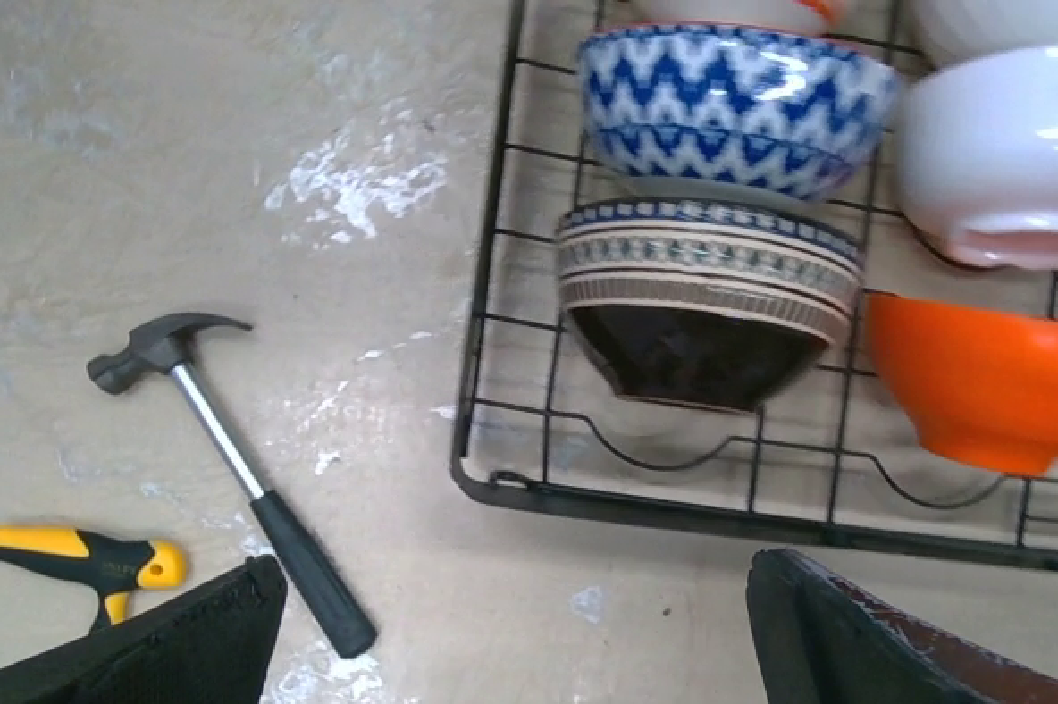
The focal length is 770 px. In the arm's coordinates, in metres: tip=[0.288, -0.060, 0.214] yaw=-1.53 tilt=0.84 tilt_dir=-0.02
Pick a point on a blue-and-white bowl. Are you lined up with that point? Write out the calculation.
Blue-and-white bowl: at (733, 111)
Spot straight below the gripper: (520, 504)
Offset right in the image ≈ 0.063 m
Offset up in the image ≈ 0.126 m
Image right, in the arm's axes = (cos(yaw), sin(yaw)) = (cos(-1.53), sin(-1.53)) = (0.041, -0.999)
Image up, in the arm's axes = (-sin(yaw), cos(yaw)) = (0.999, 0.041)
Move = offset right × image right + offset up × image up = 0.063 × (0.041, -0.999) + 0.126 × (0.999, 0.041) = (0.128, -0.058) m
Target = tip + move = (0.288, -0.060) + (0.128, -0.058) = (0.416, -0.118) m
Distance to move = √(0.128² + (-0.058)²) = 0.141 m
Lined up (within 0.02 m)? 0.141 ≥ 0.02, so no
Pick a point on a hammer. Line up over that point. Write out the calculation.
Hammer: at (154, 352)
Spot straight below the gripper: (520, 504)
Offset right in the image ≈ -0.152 m
Offset up in the image ≈ 0.061 m
Image right, in the arm's axes = (cos(yaw), sin(yaw)) = (cos(-1.53), sin(-1.53)) = (0.041, -0.999)
Image up, in the arm's axes = (-sin(yaw), cos(yaw)) = (0.999, 0.041)
Move = offset right × image right + offset up × image up = -0.152 × (0.041, -0.999) + 0.061 × (0.999, 0.041) = (0.055, 0.154) m
Target = tip + move = (0.288, -0.060) + (0.055, 0.154) = (0.343, 0.094) m
Distance to move = √(0.055² + 0.154²) = 0.164 m
Lined up before moving (within 0.02 m)? 0.164 ≥ 0.02, so no
